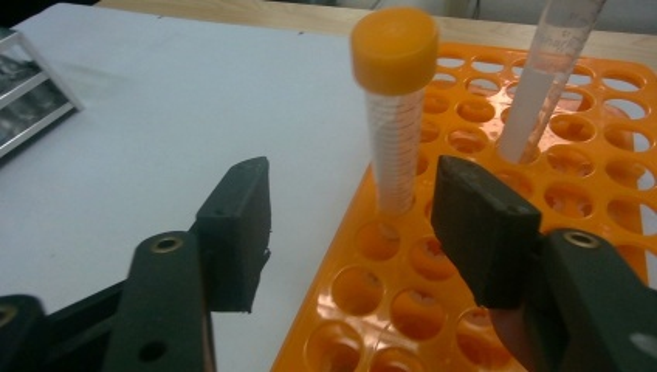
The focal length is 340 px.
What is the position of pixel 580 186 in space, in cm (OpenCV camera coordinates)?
(10.8, 0.0, 14.2)

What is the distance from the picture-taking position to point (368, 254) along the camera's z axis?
0.136 metres

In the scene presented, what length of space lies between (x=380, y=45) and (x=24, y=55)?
12.94 inches

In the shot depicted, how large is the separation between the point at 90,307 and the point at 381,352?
8.6 centimetres

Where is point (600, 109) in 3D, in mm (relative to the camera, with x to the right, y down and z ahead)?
(137, -38, 168)

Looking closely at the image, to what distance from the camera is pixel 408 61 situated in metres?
0.076

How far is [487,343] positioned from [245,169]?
9.6 centimetres

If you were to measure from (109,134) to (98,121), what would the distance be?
2.5 cm

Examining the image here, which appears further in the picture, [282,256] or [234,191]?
[282,256]

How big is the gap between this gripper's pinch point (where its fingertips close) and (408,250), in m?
0.036

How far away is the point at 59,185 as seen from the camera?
0.817ft

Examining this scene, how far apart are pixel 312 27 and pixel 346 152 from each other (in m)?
0.228

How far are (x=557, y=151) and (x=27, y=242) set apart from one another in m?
0.316

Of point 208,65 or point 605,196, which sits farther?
point 208,65

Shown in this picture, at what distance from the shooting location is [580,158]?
0.153 metres

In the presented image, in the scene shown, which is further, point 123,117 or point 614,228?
point 123,117

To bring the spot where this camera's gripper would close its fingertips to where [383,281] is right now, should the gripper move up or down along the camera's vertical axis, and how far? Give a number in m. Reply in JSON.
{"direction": "down", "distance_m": 0.029}

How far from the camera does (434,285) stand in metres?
0.123

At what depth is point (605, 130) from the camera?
161mm

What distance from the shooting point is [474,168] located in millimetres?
90

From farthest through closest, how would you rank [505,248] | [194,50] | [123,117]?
[194,50]
[123,117]
[505,248]

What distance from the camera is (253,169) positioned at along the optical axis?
94mm

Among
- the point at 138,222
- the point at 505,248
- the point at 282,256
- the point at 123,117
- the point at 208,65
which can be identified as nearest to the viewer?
the point at 505,248

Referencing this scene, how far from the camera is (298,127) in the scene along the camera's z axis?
25.8 cm

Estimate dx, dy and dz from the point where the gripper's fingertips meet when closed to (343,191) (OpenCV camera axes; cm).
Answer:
(0.1, -0.3, 10.3)

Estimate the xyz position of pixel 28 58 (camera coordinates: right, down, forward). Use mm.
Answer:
(-242, -103, 271)

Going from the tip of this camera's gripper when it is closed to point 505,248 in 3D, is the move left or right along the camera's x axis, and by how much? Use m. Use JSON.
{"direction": "right", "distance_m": 0.029}
